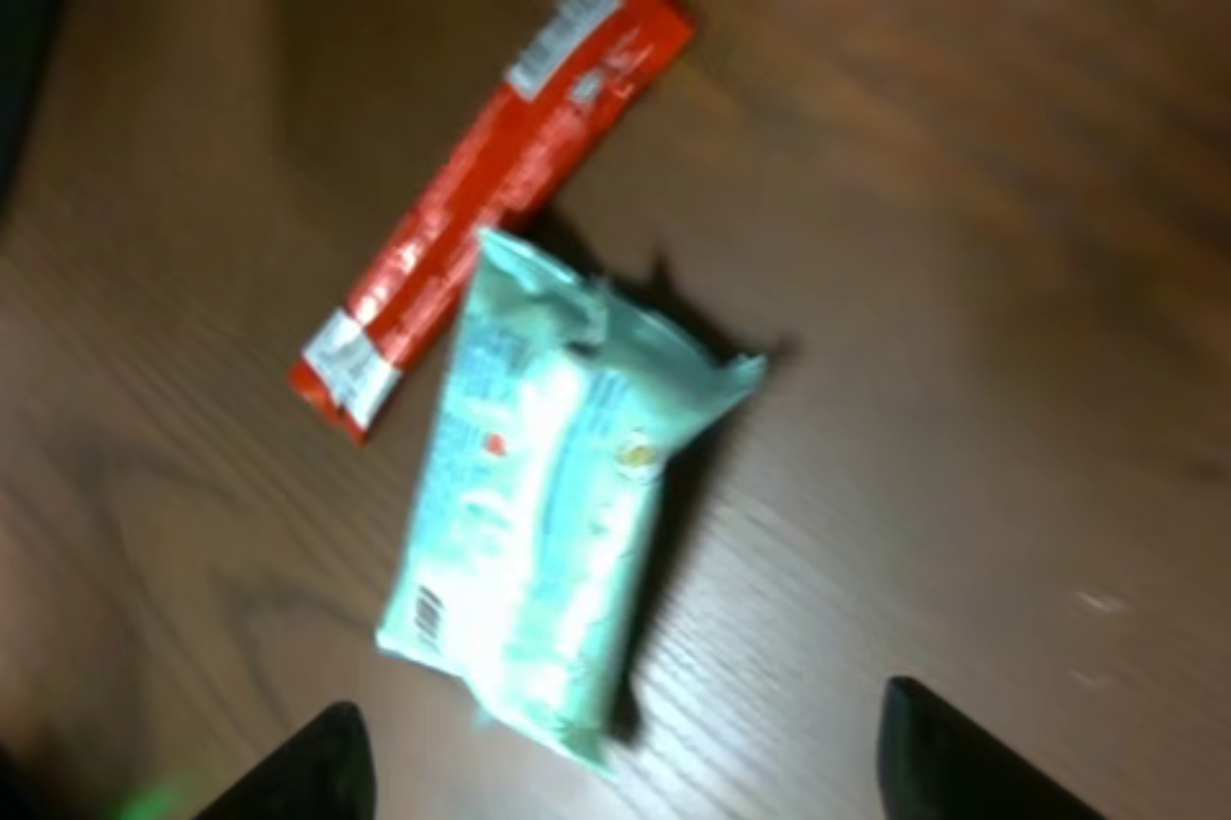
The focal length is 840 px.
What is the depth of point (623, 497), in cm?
18.9
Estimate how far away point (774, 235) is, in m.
0.201
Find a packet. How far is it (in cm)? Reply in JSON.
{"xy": [582, 389], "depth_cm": 19.3}
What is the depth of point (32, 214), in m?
0.318
